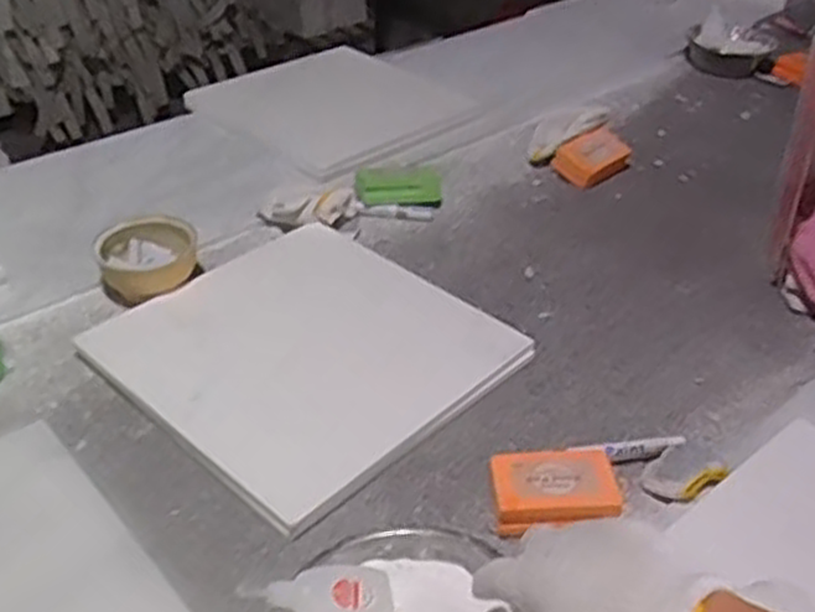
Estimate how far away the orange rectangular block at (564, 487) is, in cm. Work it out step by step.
Edge pixels: (493, 498), (618, 483)
True size: about 9.7 cm
Size in the image = sqrt((618 - 493)^2 + (498 - 483)^2) = 126 px
Focal length: about 850 px
Distance = focal length * true size / size in the image = 850 * 9.7 / 126 = 65.4 cm
